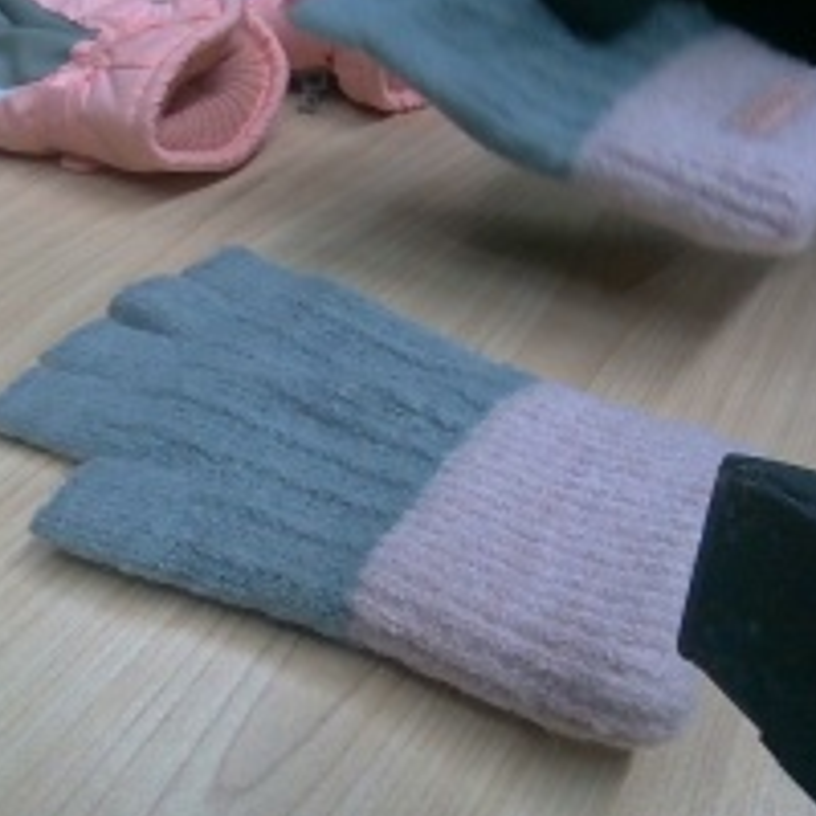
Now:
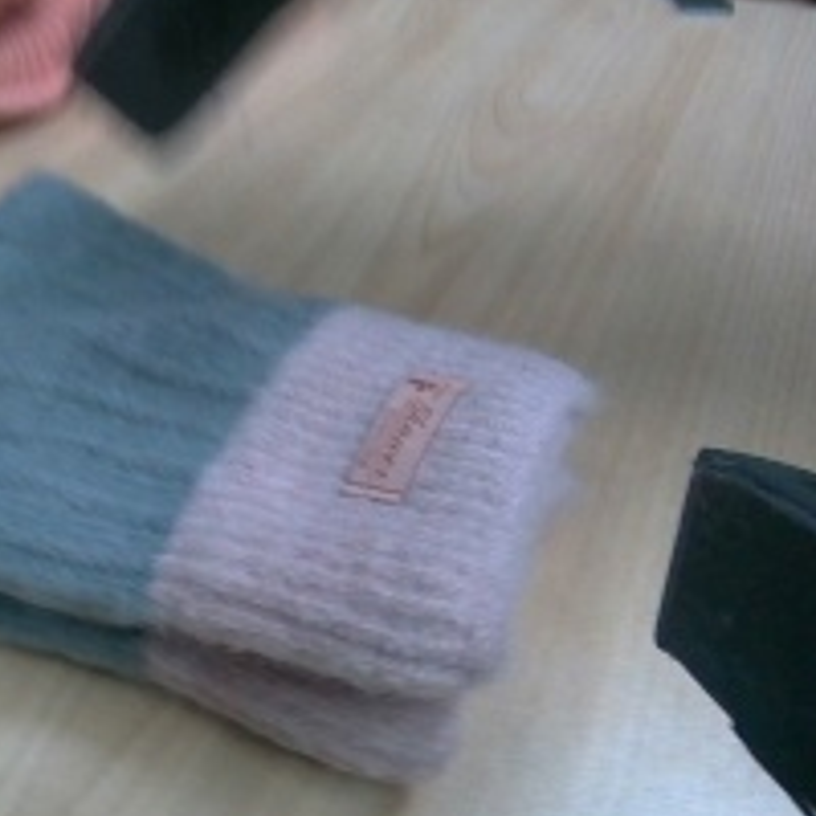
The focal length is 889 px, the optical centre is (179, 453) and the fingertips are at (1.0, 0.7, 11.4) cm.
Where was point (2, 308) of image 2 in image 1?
[196, 334]
